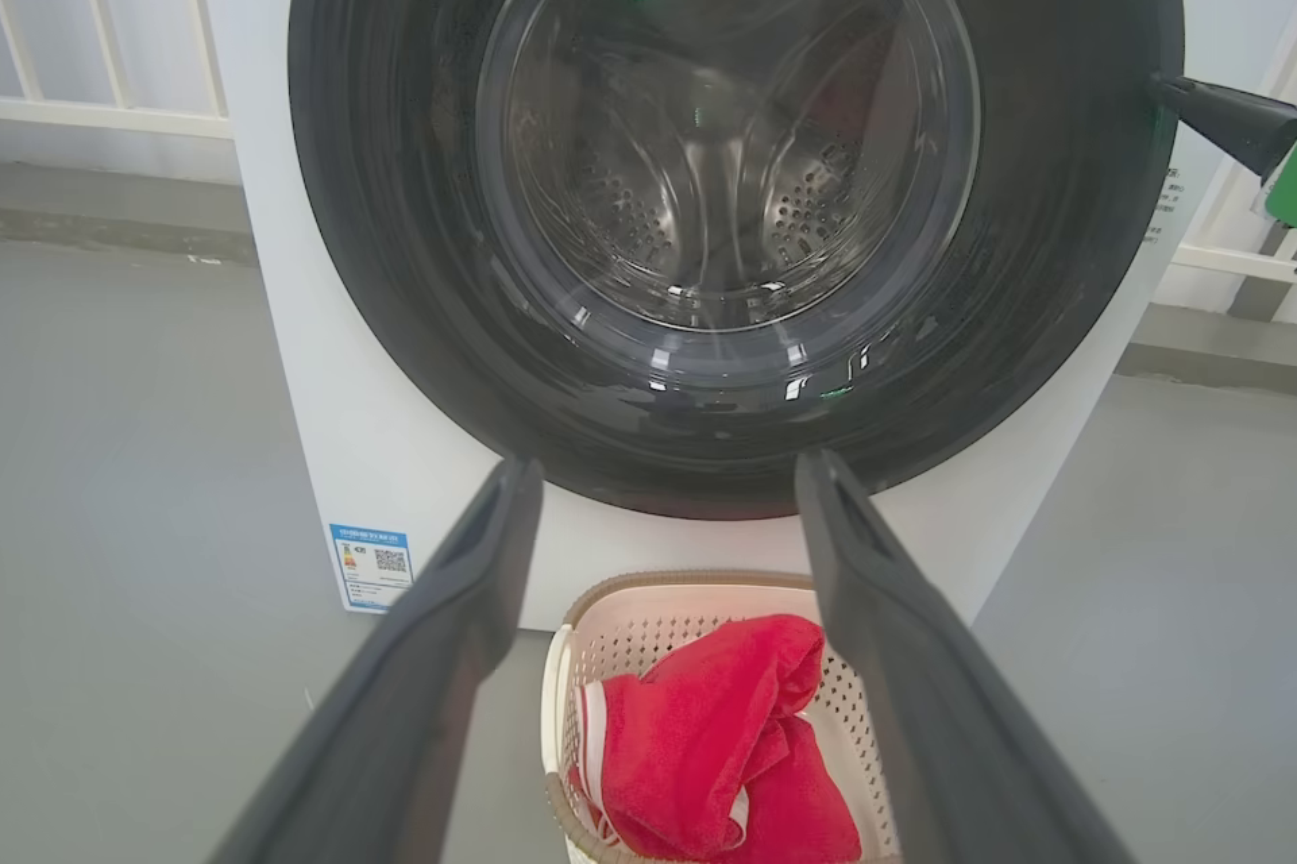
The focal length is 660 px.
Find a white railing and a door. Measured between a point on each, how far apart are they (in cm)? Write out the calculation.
White railing: at (7, 110), depth ≈ 132.6 cm
Door: at (670, 471), depth ≈ 48.5 cm
Difference in the image plane ≈ 158.1 cm
Depth difference = 132.6 - 48.5 = 84.1 cm
Distance = sqrt(difference in the image plane^2 + depth difference^2) = sqrt(158.1^2 + 84.1^2) = 179.1 cm
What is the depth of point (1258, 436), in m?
1.220
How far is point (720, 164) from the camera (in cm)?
44.3
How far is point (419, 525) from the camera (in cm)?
57.5
